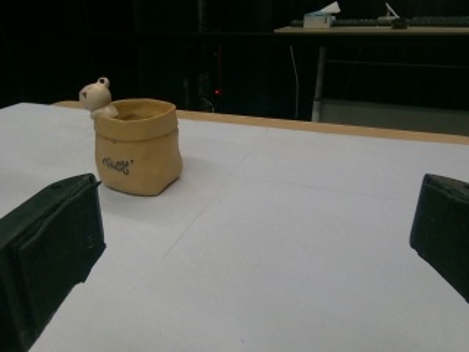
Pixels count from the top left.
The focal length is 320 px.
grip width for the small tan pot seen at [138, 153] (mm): 77
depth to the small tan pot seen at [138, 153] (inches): 11.2
